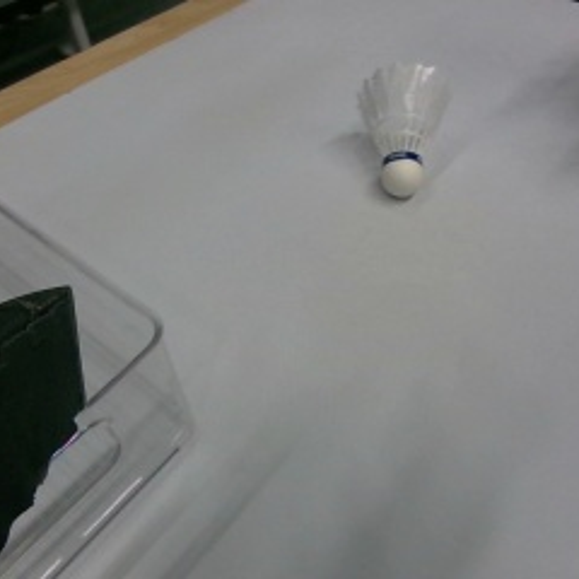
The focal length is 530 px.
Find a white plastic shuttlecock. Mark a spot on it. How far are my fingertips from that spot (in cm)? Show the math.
Where the fingertips would meet: at (334, 324), depth ≈ 11.4 cm
White plastic shuttlecock: at (404, 92), depth ≈ 33.2 cm
Ahead = object depth − fingertip depth = 33.2 − 11.4 = 21.8 cm
Right of the fingertips ≈ 6.3 cm
Down from the fingertips ≈ -13.3 cm
Total distance = √(ahead² + right² + down²) = √(21.8² + 6.3² + (-13.3)²) = 26.3 cm
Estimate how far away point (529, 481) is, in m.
0.220
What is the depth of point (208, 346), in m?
0.268
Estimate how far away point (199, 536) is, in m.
0.210
